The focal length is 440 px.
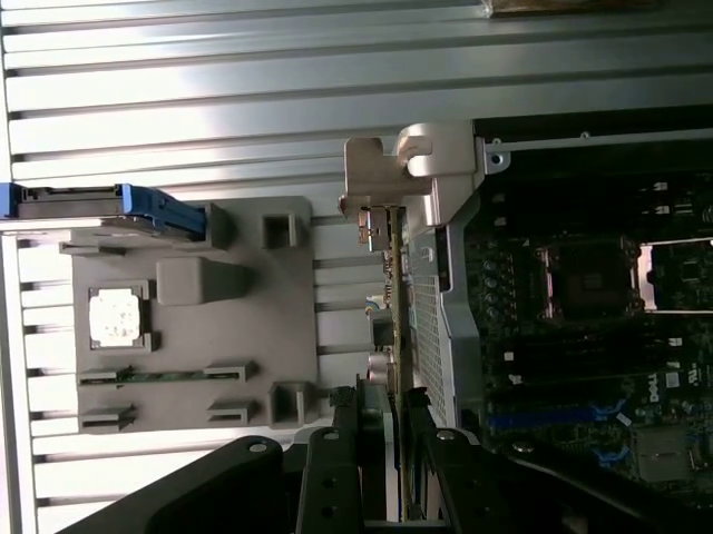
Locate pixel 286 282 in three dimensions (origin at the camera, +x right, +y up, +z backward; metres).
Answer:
(-0.062, -0.009, -0.400)

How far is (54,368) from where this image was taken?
40.5 cm

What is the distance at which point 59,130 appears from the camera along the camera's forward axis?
407 millimetres

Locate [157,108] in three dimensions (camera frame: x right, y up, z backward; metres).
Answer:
(-0.185, 0.154, -0.407)

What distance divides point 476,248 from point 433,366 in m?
0.14

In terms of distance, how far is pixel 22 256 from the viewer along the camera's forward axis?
0.40 metres

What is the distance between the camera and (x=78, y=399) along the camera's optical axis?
1.296 feet

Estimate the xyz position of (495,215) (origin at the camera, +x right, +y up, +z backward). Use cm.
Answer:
(12.1, 4.9, -37.8)

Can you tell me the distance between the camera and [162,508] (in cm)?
7.9

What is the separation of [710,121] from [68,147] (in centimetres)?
49.6

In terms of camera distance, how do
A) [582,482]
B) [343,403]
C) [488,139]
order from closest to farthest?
[582,482] → [343,403] → [488,139]

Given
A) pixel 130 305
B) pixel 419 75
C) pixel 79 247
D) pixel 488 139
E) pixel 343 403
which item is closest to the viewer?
pixel 343 403

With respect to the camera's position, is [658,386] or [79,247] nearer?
[79,247]

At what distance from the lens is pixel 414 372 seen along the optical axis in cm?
38.0

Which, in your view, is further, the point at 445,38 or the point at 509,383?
the point at 445,38

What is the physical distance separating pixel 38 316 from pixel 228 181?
0.22 m

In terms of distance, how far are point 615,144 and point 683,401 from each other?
0.28 metres

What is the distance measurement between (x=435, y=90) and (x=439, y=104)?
13 millimetres

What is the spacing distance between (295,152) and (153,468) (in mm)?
322

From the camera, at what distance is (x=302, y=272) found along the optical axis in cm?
40.1

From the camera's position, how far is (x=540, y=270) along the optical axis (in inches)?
15.21

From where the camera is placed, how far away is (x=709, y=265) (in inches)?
15.37

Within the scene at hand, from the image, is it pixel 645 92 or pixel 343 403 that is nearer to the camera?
pixel 343 403
